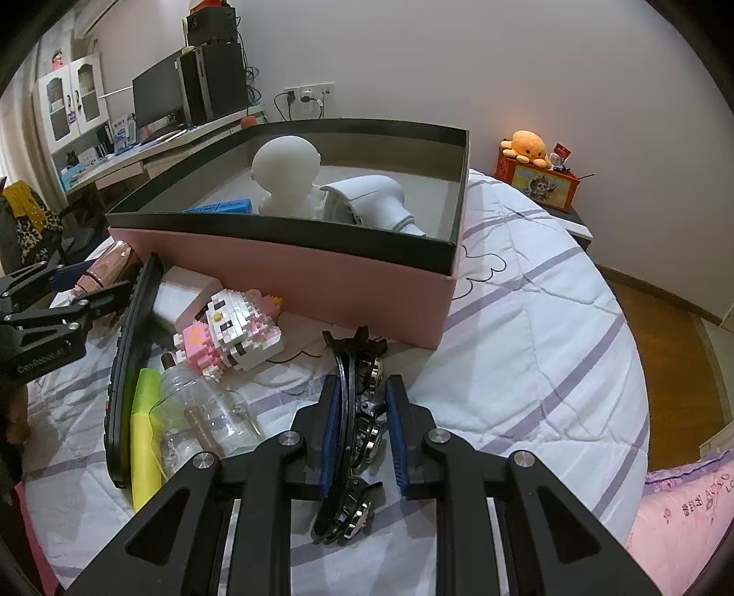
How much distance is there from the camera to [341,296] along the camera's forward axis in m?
0.123

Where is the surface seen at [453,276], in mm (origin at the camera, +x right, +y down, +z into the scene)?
(34, -14, 99)

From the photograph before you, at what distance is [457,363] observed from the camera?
122mm

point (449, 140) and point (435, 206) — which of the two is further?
point (449, 140)

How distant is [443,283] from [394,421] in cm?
5.1

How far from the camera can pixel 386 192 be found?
0.440 ft

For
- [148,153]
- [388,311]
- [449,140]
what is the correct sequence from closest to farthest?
[388,311] → [449,140] → [148,153]

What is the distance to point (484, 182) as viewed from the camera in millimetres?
258

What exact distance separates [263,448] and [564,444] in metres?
0.118

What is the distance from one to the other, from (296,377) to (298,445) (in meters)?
0.052

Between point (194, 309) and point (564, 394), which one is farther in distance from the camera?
point (194, 309)

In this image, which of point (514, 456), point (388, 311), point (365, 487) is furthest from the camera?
point (388, 311)

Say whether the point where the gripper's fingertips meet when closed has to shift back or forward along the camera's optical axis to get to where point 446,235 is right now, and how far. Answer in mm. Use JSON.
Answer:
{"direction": "forward", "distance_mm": 55}

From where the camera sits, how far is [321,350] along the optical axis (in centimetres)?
13.1

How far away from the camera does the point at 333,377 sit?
0.107 metres

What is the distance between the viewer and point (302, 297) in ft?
0.435

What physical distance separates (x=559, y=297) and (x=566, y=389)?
6.7cm

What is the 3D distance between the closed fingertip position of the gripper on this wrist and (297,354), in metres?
0.035

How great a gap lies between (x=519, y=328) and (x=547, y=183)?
104.7 centimetres

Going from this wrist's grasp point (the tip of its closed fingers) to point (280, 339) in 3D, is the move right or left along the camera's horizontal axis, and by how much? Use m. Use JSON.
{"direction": "left", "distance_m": 0.037}

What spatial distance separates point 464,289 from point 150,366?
185mm

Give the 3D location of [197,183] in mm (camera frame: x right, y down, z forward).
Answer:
(-179, -143, 249)

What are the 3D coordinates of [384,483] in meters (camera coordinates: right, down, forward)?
(0.008, 0.061, 0.089)

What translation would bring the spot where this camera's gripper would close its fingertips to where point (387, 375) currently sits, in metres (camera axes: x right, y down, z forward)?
(0.010, -0.010, -0.009)

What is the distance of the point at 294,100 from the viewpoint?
0.982 metres

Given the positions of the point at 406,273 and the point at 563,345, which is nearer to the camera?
the point at 406,273

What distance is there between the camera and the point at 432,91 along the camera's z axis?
850 millimetres
